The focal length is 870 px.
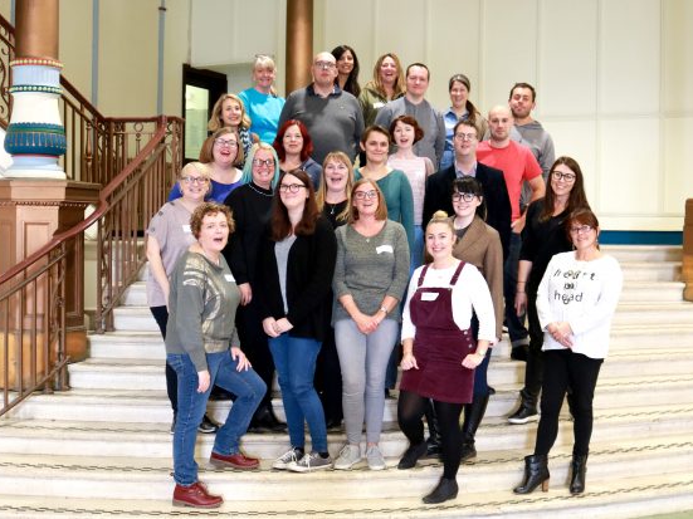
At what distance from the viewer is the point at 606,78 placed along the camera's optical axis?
8928 millimetres

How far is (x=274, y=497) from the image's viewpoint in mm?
4085

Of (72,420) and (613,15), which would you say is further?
(613,15)

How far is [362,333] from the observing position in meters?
4.11

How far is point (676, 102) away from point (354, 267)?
5809 mm

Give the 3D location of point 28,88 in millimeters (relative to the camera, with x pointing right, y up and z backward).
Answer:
(-1830, 984, -5037)

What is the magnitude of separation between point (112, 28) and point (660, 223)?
6.27 m

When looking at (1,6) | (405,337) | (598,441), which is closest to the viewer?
(405,337)

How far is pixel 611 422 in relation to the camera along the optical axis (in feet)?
16.3

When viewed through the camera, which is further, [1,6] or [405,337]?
[1,6]

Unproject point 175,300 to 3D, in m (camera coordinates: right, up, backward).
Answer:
(-0.74, -0.18, -3.80)

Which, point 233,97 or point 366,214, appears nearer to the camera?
point 366,214

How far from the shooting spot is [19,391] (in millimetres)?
4743

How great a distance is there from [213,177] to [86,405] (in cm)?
143

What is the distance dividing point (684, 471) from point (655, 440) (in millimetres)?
240

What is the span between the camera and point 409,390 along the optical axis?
4017 mm

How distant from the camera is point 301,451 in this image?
166 inches

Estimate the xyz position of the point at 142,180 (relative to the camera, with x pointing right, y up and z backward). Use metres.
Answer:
(-1.60, 0.62, -6.88)

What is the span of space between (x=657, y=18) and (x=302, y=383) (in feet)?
21.1

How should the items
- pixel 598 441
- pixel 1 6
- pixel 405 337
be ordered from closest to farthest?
pixel 405 337 < pixel 598 441 < pixel 1 6

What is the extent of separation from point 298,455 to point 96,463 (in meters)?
1.00

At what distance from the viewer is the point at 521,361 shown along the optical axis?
5.22 meters

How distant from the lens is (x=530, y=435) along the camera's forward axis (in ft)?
15.4
